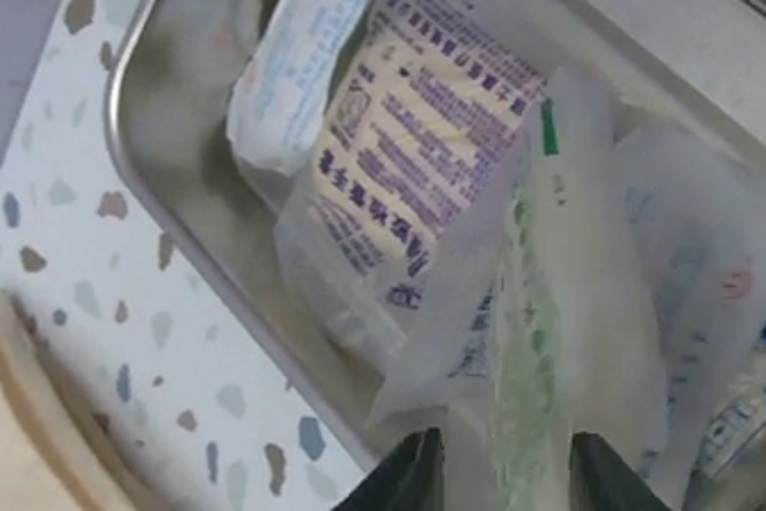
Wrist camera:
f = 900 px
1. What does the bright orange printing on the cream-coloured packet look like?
The printing on the cream-coloured packet is purple, not orange, and looks like rows of small characters.
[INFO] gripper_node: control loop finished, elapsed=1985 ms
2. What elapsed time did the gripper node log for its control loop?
The log gives an elapsed time of 1985 ms.
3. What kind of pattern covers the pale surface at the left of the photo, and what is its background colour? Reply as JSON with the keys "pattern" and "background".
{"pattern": "speckled terrazzo", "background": "white"}
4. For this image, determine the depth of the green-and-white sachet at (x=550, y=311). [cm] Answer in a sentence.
The green-and-white sachet at (x=550, y=311) has a depth from the camera of 17.0 centimetres.
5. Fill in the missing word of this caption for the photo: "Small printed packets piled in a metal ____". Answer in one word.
Tray
